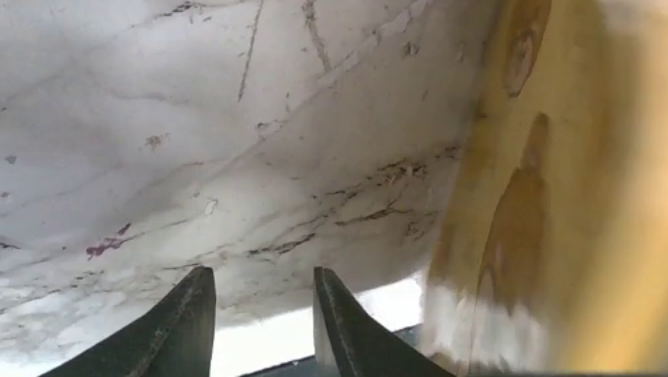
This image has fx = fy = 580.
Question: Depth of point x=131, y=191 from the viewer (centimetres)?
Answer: Approx. 15.6 centimetres

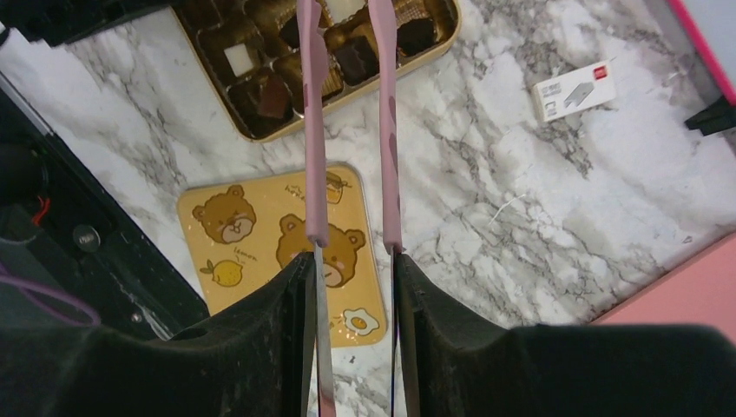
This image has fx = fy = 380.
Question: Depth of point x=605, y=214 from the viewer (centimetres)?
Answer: Approx. 32.3 centimetres

